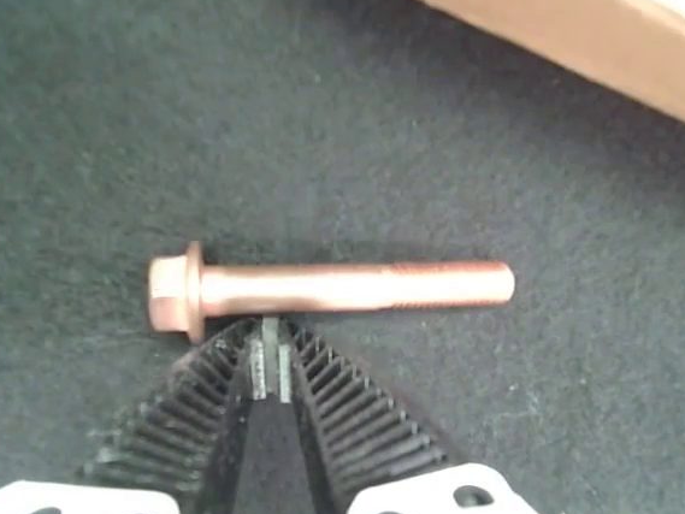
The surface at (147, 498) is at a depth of 7.2 cm.
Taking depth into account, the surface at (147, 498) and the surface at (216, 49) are 9.6 cm apart.
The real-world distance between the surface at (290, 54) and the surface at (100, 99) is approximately 4.5 cm.
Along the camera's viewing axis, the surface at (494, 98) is 14.4 cm out.
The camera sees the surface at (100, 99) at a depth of 12.2 cm.
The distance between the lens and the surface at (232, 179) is 13.3 cm.
